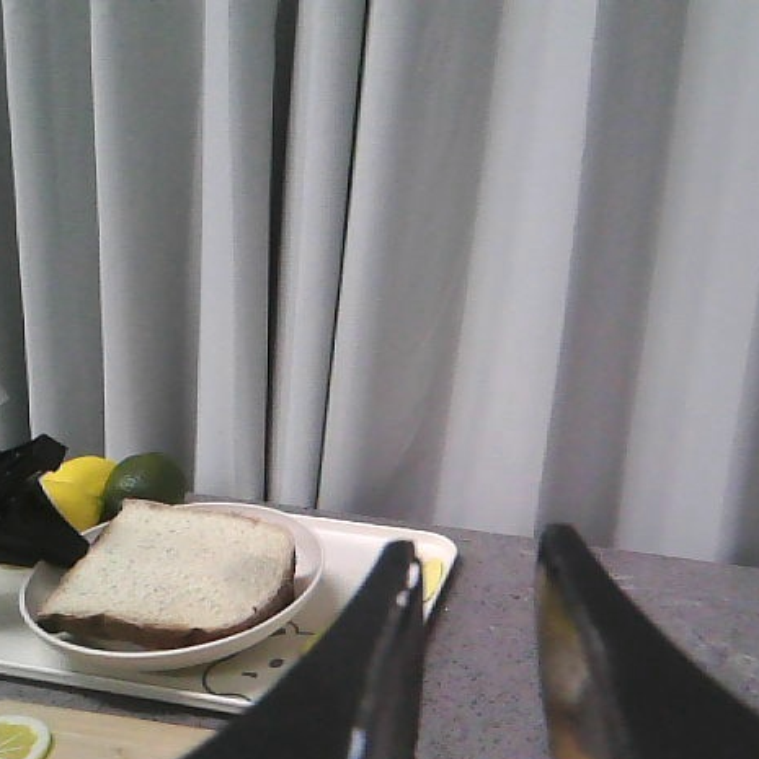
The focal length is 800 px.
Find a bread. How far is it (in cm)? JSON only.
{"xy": [173, 575], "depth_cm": 54.3}
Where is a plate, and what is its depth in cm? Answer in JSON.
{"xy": [97, 656], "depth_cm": 48.7}
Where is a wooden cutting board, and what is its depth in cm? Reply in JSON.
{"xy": [97, 746], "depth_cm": 43.3}
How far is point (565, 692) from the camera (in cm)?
9.5
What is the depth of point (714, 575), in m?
0.712
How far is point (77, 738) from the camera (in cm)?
43.8
